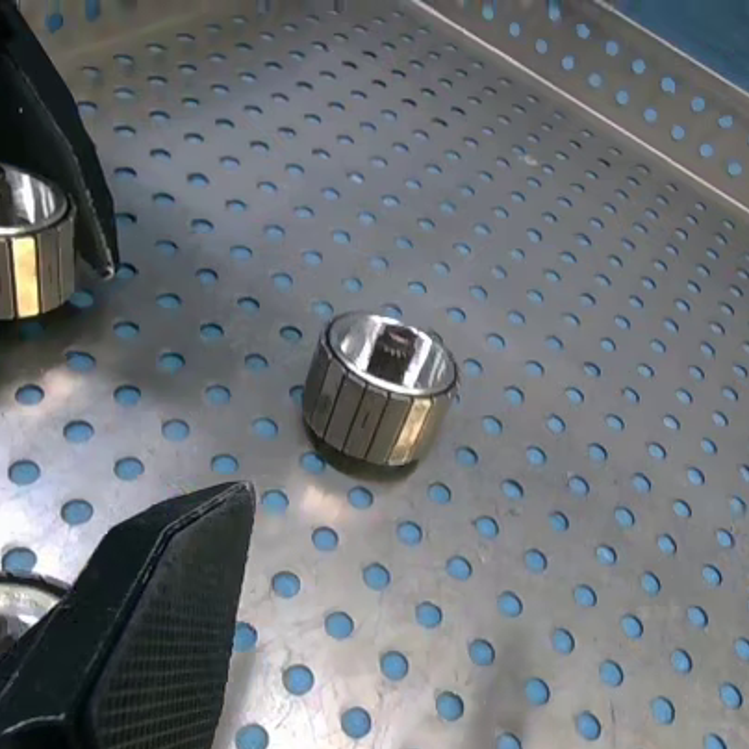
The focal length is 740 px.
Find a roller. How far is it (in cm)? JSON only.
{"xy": [379, 386], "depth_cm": 16.8}
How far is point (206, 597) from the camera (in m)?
0.09
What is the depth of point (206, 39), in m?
0.26
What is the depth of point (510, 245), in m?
0.26
